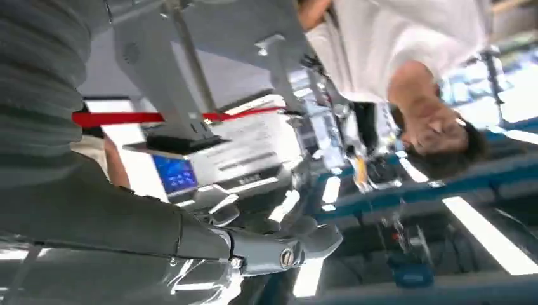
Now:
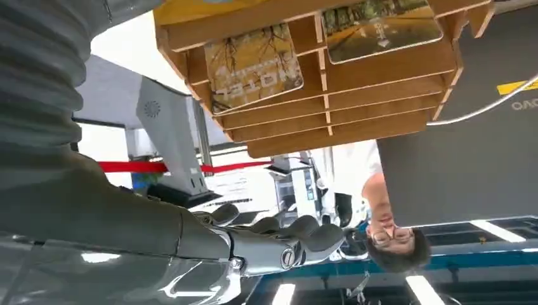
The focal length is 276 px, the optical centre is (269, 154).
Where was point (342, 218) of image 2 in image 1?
[368, 146]
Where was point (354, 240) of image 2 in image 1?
[385, 168]
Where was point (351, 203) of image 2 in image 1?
[375, 126]
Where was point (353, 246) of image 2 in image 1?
[384, 174]
